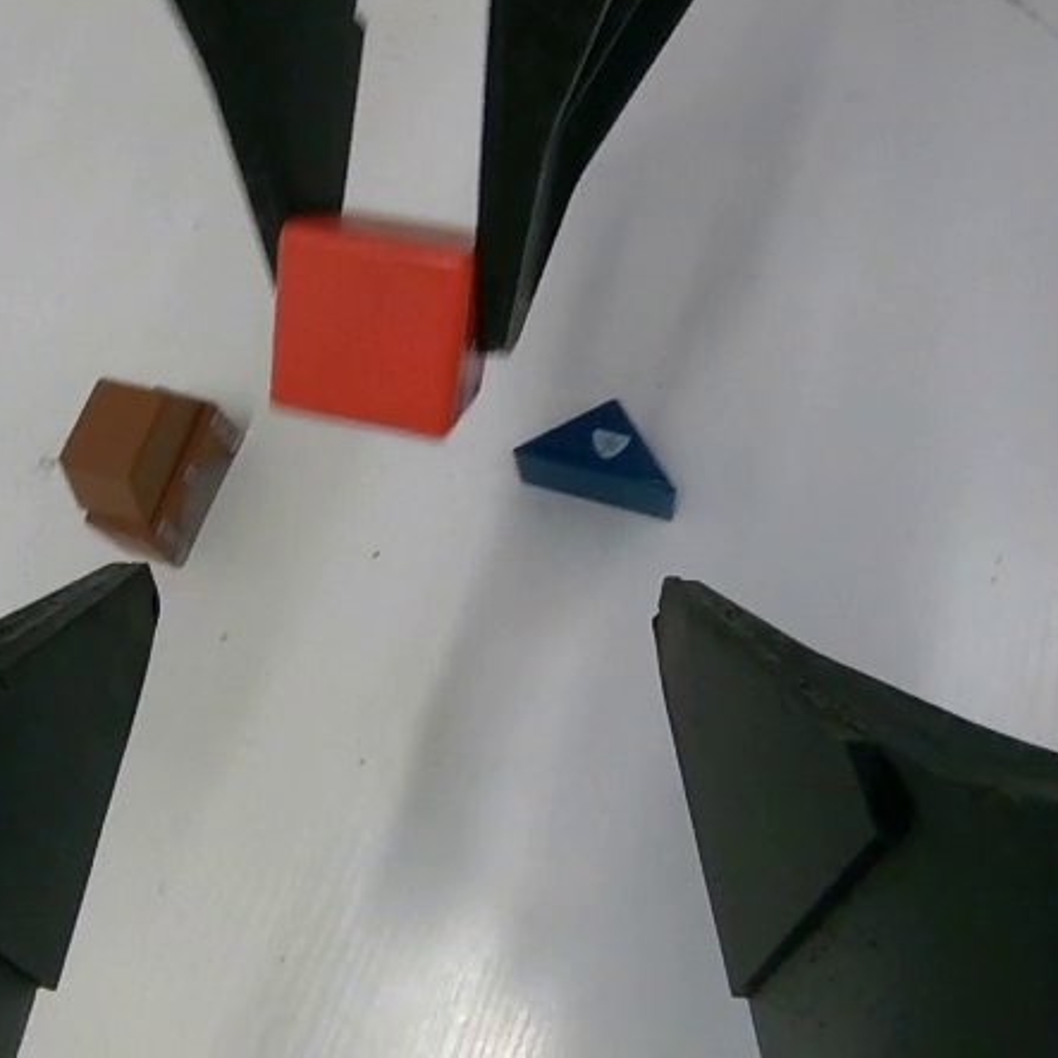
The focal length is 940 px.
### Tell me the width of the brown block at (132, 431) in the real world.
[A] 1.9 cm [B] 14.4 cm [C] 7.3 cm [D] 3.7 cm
D

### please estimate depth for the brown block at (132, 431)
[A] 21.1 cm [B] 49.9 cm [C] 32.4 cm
C

